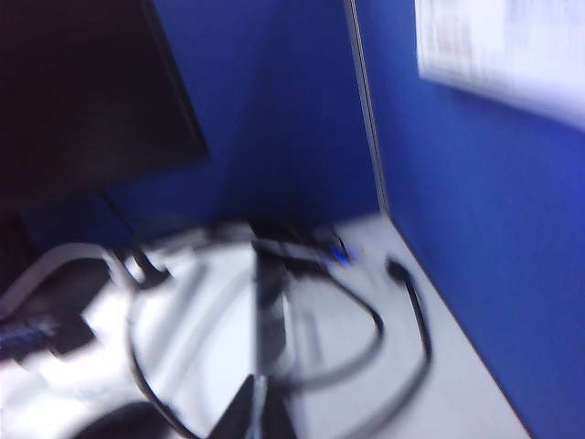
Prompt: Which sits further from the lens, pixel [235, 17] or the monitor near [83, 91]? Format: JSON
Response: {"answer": "pixel [235, 17]"}

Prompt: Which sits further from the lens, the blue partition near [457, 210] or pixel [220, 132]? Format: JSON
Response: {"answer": "pixel [220, 132]"}

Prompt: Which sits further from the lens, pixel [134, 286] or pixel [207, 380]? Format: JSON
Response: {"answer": "pixel [134, 286]"}

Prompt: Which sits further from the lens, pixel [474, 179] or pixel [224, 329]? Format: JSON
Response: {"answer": "pixel [224, 329]"}

